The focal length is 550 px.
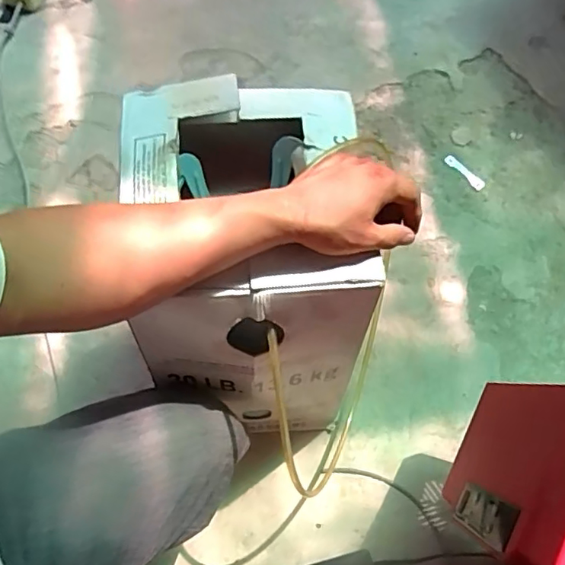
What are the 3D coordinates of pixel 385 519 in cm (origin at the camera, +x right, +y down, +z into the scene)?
(15.5, 35.6, 78.0)

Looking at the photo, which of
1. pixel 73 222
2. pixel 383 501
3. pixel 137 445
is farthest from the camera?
pixel 383 501

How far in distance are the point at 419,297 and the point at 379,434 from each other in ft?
0.841

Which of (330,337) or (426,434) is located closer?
(330,337)

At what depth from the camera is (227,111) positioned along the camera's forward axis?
58.6cm

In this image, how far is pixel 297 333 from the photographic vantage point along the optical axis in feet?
1.782

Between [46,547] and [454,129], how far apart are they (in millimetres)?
1030

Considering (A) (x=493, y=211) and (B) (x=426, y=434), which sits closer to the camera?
(B) (x=426, y=434)

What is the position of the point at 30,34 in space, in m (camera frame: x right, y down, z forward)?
(-0.506, -0.485, 1.212)

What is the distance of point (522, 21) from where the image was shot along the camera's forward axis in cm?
129.1

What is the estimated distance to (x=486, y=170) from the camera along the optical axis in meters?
1.109

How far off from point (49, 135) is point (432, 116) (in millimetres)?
747

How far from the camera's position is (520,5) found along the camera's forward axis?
1296 mm

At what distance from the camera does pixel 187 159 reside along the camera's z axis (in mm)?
564

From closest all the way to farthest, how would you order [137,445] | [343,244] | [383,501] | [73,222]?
[73,222] → [343,244] → [137,445] → [383,501]

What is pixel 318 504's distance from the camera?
78.4 centimetres

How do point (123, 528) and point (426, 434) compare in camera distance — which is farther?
point (426, 434)

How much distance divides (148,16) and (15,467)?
1.083m

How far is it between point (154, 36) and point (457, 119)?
2.131 feet

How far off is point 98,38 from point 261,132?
2.564 feet

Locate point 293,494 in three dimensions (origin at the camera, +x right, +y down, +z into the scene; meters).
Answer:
(0.017, 0.320, 0.790)

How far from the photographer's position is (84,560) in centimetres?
47.6

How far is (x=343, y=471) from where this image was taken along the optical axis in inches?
31.97
